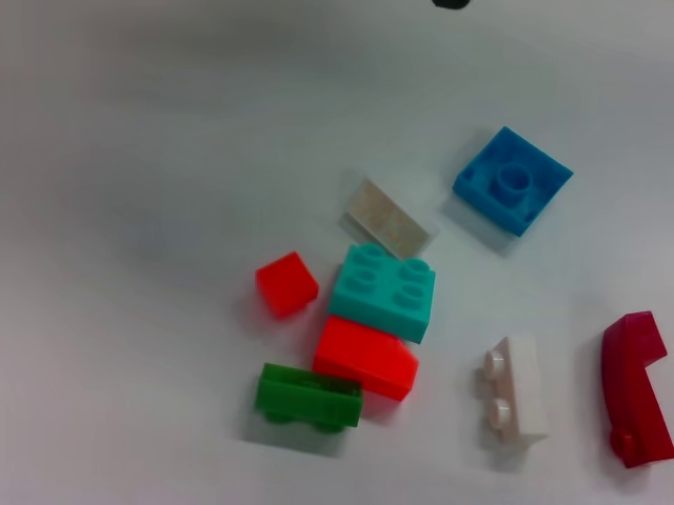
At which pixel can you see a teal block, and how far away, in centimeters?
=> x=381, y=291, 20 cm
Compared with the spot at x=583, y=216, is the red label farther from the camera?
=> I don't see any red label in this image.
